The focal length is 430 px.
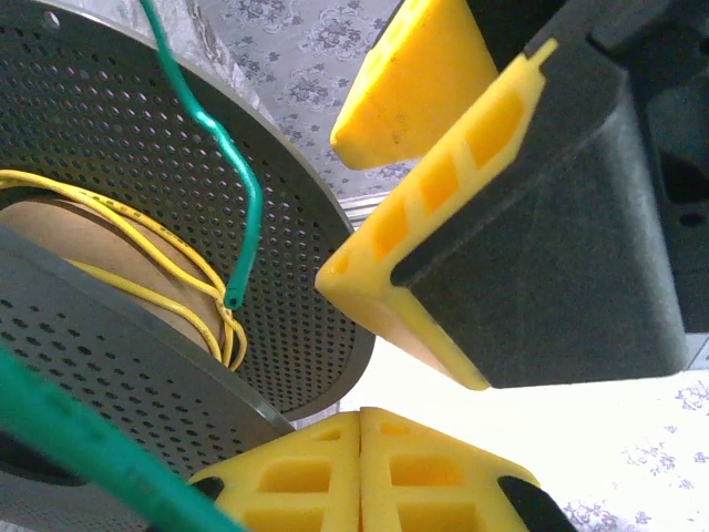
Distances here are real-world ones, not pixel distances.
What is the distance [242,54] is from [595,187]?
0.541 m

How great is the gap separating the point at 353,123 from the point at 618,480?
51.0 cm

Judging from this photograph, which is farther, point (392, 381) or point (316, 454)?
point (392, 381)

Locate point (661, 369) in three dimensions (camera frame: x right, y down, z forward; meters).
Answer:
(0.054, 0.018, 0.076)

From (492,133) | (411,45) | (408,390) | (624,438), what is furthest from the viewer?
(408,390)

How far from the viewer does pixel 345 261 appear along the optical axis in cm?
8.1

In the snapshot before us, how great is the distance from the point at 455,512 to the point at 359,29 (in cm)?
50.7

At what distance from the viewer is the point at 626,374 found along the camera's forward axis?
77mm

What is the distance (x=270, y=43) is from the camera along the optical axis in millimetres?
494

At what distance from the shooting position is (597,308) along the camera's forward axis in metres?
0.065

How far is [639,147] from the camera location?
5.1 cm

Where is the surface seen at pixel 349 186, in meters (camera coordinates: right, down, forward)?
(-0.011, -0.131, 0.710)

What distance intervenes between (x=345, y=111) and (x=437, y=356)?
0.097 meters

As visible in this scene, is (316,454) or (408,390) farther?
(408,390)

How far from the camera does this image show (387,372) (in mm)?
611

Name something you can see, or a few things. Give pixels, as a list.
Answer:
- green cable [205, 116]

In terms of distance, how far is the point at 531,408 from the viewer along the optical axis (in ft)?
1.711

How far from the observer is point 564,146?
0.047 m
